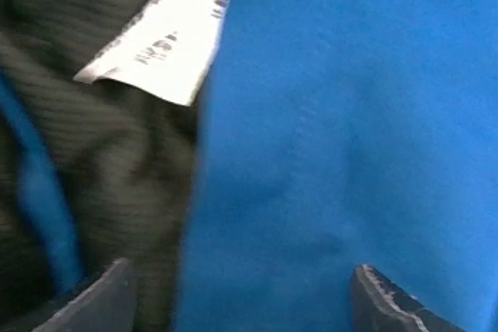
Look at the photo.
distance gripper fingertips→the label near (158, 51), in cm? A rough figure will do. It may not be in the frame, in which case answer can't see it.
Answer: 6
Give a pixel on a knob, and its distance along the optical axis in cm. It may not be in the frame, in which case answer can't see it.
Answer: can't see it
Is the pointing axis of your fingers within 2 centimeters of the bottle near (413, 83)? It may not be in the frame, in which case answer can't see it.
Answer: can't see it
